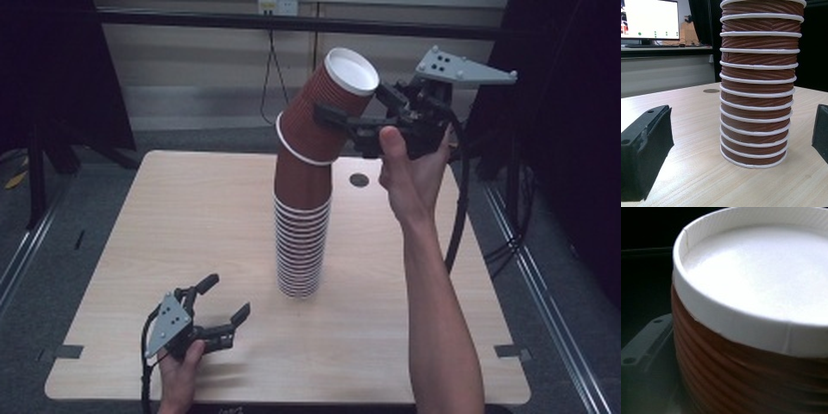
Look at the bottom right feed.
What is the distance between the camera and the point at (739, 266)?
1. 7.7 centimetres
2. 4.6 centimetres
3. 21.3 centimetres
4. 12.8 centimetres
1.
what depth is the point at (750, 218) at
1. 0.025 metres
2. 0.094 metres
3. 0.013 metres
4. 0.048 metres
2.
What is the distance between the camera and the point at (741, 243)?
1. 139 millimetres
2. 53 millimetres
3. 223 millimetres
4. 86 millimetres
4.
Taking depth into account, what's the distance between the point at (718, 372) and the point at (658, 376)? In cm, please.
2.1 centimetres
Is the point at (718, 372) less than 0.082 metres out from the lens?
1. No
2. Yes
2.
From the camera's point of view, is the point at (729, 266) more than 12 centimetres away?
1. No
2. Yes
1.
